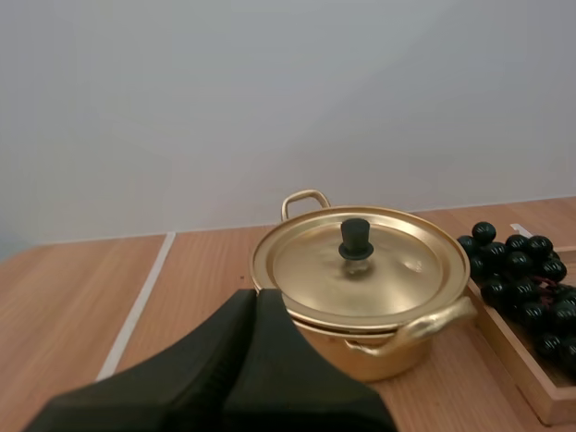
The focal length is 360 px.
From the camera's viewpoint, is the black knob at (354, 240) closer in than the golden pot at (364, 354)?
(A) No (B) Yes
A
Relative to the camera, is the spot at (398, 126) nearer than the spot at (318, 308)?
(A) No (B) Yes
A
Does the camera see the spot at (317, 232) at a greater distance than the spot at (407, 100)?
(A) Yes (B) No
B
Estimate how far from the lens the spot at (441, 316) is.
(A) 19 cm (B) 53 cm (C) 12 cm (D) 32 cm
A
